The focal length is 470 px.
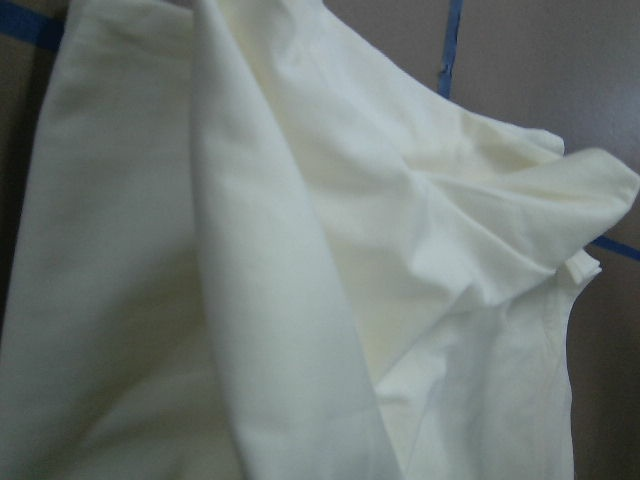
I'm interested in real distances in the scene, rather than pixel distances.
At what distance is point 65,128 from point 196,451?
0.123 meters

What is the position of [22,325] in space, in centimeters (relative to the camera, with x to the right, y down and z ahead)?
(-9.1, 2.5, 14.2)

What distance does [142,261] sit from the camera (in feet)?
0.528

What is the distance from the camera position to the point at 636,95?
39.5 cm

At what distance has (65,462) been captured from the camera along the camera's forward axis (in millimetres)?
151

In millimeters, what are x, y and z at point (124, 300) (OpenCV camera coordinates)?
(-67, 20, 158)

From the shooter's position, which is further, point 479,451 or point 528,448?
point 528,448

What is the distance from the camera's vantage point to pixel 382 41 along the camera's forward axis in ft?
0.729

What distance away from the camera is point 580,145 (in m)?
0.339

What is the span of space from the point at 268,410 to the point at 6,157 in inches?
4.52

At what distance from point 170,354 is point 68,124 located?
8.5cm

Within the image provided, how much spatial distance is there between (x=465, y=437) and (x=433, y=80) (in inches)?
8.12

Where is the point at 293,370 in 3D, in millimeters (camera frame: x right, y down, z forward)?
(-10, 45, 165)

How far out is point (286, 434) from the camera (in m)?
0.164

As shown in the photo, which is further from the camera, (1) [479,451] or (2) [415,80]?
(1) [479,451]

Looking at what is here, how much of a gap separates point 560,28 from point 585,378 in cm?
26.4

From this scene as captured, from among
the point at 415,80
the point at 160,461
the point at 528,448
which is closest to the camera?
the point at 160,461

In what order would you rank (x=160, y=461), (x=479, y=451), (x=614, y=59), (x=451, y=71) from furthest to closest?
(x=614, y=59) → (x=479, y=451) → (x=451, y=71) → (x=160, y=461)

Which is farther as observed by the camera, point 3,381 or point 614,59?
point 614,59

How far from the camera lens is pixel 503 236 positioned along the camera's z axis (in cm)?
26.9

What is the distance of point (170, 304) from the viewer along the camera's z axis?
0.549 feet

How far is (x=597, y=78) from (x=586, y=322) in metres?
0.188

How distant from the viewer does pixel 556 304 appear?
0.327 meters
